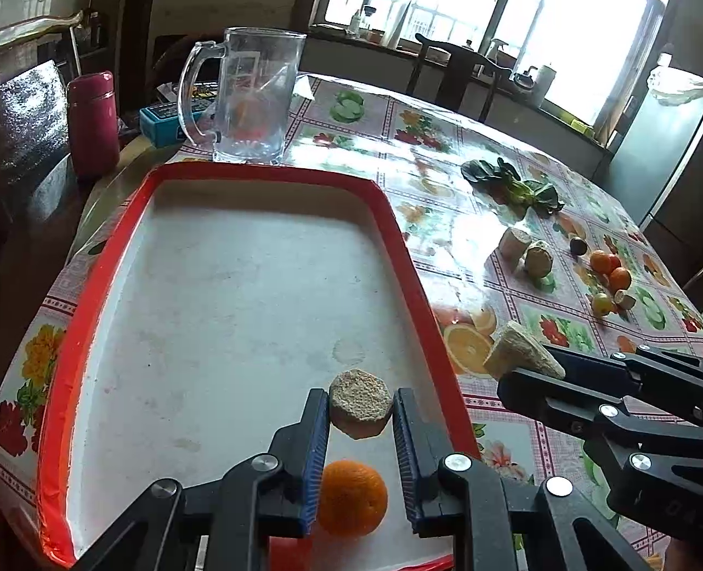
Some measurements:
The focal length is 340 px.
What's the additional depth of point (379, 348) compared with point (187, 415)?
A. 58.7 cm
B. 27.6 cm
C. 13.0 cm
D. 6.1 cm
D
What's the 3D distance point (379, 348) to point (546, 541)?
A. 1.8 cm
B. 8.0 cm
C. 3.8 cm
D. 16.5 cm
D
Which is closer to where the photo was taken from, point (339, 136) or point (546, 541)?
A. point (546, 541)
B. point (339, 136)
A
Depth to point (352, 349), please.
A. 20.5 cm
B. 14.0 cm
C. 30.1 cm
A
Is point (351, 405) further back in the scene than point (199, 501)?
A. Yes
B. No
A
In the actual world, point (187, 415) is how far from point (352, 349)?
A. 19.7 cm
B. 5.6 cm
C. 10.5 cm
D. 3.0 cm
C
